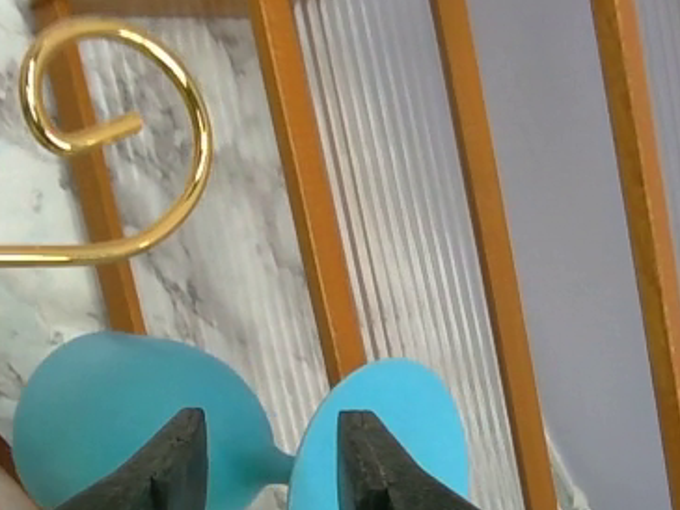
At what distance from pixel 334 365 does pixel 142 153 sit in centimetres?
20.5

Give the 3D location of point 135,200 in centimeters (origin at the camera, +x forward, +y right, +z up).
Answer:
(45.2, -12.6, 3.3)

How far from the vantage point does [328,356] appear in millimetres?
340

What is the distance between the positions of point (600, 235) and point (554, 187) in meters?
0.051

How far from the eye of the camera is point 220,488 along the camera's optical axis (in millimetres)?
235

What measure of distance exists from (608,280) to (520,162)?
0.117 metres

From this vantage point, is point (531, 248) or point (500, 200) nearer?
point (500, 200)

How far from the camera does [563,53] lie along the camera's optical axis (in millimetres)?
491

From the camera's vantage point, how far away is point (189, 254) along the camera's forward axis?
471 millimetres

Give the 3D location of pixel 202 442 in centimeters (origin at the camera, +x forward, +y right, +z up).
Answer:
(13.1, -2.5, -3.4)

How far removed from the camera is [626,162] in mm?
262

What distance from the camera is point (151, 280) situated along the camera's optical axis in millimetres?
452

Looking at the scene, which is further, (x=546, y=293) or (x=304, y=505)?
(x=546, y=293)

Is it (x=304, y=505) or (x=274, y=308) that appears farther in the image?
(x=274, y=308)

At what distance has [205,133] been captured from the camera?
17.2 centimetres

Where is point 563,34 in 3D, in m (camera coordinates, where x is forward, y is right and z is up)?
(0.485, 0.141, 0.138)

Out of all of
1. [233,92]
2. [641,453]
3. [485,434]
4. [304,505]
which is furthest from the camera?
[641,453]

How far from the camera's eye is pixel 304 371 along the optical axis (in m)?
0.519

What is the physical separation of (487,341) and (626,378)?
0.251 m

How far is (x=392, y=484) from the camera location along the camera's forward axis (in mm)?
98

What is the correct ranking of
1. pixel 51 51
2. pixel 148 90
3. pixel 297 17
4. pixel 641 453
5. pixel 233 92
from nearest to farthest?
1. pixel 51 51
2. pixel 297 17
3. pixel 148 90
4. pixel 233 92
5. pixel 641 453

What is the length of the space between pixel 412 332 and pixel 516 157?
6.05 inches

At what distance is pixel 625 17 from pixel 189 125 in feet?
0.968
